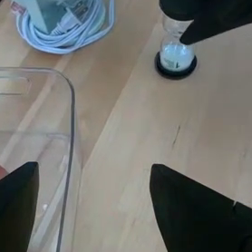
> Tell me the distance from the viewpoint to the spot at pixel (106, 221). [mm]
I'd estimate 283 millimetres.
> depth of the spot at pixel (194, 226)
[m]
About 0.080 metres.
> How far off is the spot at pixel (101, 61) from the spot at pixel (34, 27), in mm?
Around 95 millimetres, point to point.
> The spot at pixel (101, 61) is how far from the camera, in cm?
I'd say 36.8 centimetres.
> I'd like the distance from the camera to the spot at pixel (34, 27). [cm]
It's 35.5 centimetres away.
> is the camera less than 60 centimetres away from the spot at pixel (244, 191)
Yep.
